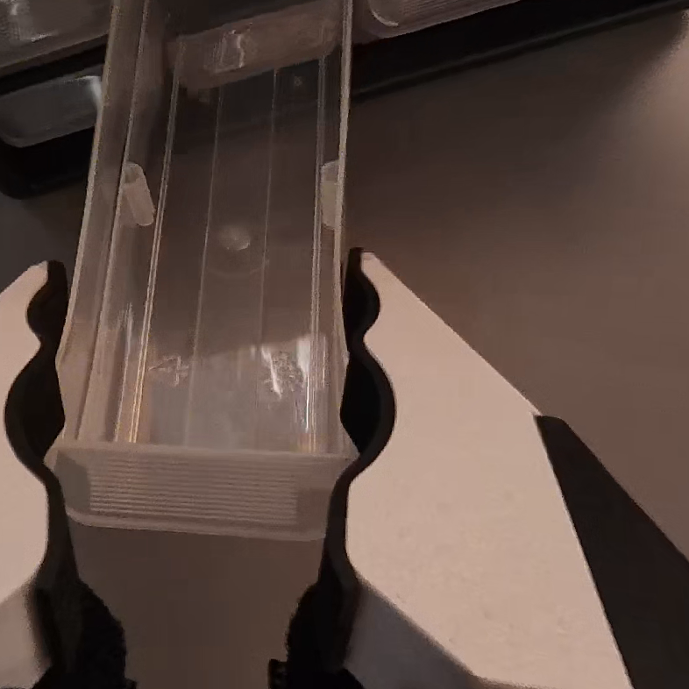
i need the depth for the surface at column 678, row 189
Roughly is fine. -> 27 cm
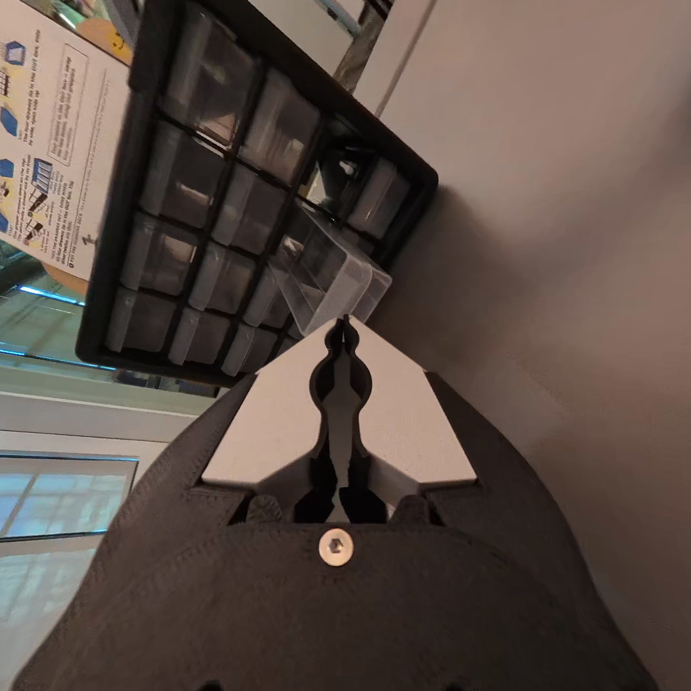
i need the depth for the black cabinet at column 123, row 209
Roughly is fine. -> 19 cm
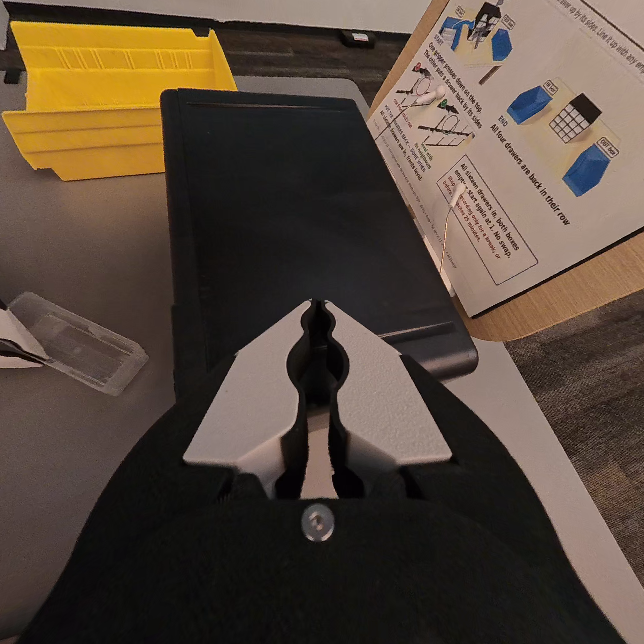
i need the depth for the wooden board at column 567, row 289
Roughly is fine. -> 21 cm
